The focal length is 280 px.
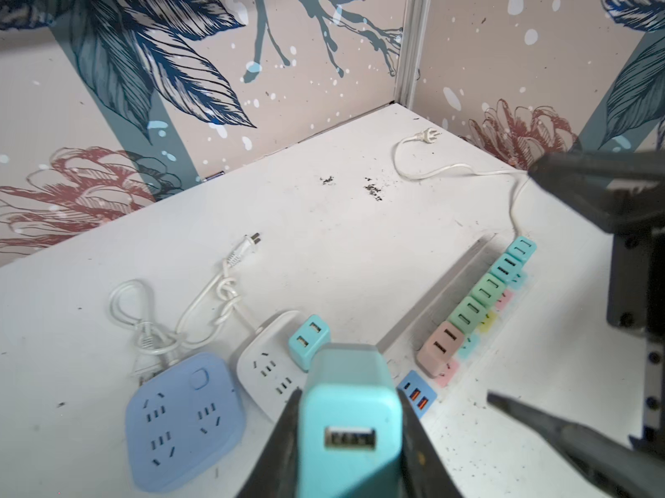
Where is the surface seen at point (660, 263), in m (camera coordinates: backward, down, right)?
(-0.130, 0.007, 0.162)

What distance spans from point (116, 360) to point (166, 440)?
0.447ft

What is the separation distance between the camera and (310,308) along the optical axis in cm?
38.5

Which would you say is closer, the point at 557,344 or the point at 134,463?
the point at 134,463

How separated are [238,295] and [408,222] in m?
0.291

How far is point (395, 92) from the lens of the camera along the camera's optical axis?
770 millimetres

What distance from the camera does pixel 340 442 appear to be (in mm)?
68

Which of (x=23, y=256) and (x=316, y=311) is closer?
(x=316, y=311)

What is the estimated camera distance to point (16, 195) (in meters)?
0.426

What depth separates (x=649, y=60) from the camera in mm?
382

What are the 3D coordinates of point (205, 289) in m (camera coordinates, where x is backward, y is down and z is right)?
(-0.404, 0.052, -0.178)

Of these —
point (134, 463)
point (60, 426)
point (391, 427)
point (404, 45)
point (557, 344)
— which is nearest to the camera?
point (391, 427)

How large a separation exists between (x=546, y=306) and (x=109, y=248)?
2.153 ft

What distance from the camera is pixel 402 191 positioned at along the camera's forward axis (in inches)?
20.65

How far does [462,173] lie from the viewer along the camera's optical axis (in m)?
0.556

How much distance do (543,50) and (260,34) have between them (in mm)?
507

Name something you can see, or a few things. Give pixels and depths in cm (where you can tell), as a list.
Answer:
- knotted white cord [225,297]
- rounded blue socket block [184,414]: 28.6 cm
- white socket block [266,377]: 30.3 cm
- similar adapter [309,340]: 27.8 cm

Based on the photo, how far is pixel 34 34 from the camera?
35.4 cm
